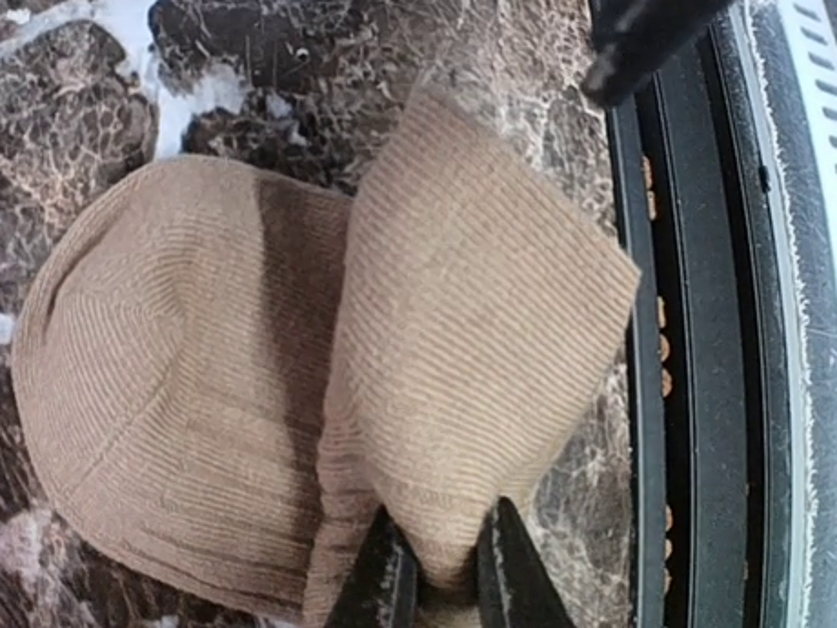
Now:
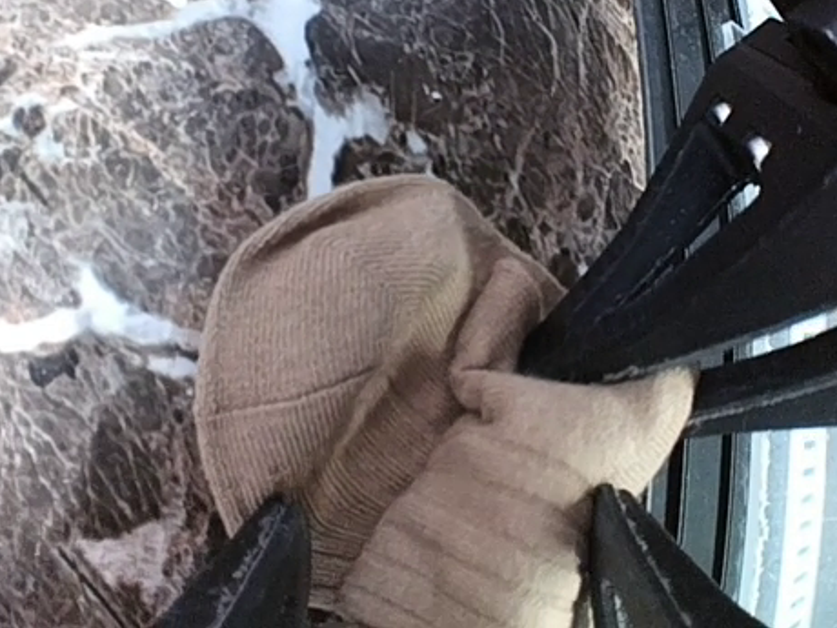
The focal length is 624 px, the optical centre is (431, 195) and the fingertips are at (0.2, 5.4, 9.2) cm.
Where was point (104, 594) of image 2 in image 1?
out of view
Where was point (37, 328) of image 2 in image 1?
out of view
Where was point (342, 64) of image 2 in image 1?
[190, 41]
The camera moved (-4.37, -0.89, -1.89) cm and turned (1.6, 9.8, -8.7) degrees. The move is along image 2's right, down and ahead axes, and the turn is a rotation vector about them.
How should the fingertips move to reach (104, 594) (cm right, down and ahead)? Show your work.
In image 1: out of view, so can't triangulate
Depth by eye ≈ 7.6 cm
Right of the camera ≈ -5.2 cm
Down from the camera ≈ 6.4 cm
From the fingertips = (right, down, depth) - fingertips = (-5.2, 6.4, 7.6) - (0.2, 5.4, 9.2) = (-5.4, 1.0, -1.6) cm
Would closing now pinch that exact spot? no
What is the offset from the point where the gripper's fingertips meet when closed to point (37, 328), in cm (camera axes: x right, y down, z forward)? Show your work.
In image 1: out of view, so can't triangulate
Depth by eye ≈ 8.2 cm
Right of the camera ≈ -6.1 cm
Down from the camera ≈ 2.1 cm
From the fingertips = (right, down, depth) - fingertips = (-6.1, 2.1, 8.2) - (0.2, 5.4, 9.2) = (-6.3, -3.3, -1.0) cm
Would closing now pinch that exact spot? no
